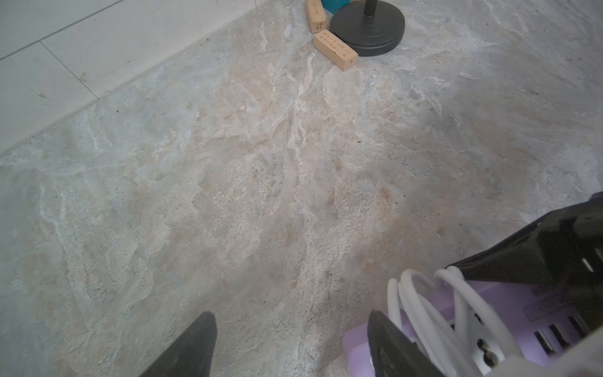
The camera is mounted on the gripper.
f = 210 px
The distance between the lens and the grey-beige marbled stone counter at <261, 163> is 25.5 cm.
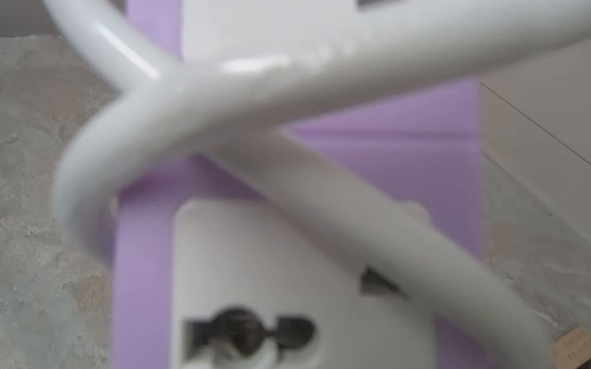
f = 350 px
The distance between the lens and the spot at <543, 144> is 52.8 cm.
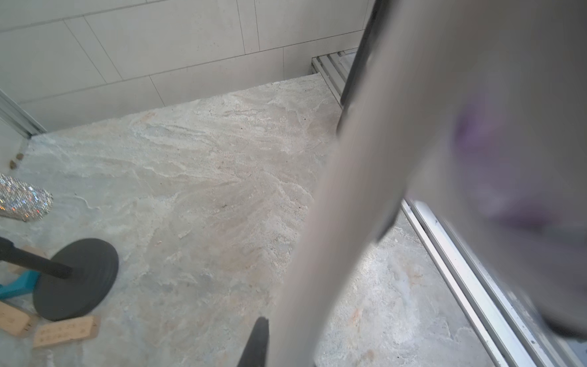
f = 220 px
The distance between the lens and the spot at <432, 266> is 33.7 cm.
